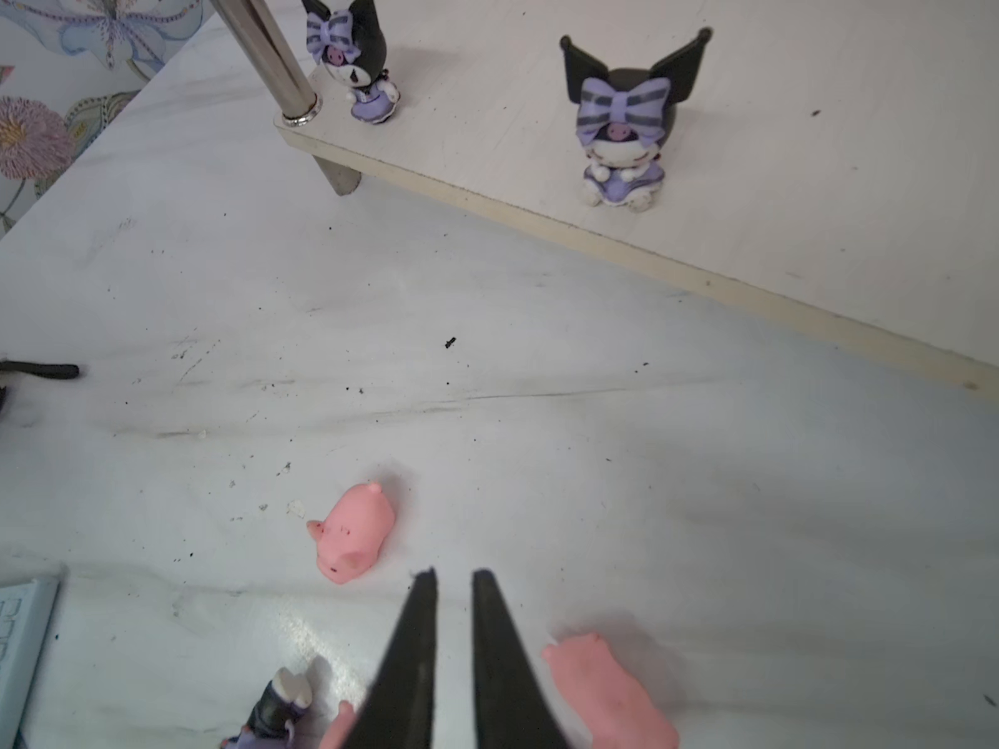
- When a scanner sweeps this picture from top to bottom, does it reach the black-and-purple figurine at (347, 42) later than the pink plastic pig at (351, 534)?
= no
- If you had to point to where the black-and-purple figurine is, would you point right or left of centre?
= left
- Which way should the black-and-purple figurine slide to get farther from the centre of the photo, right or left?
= left
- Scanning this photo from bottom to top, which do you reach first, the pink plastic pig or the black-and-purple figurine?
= the pink plastic pig
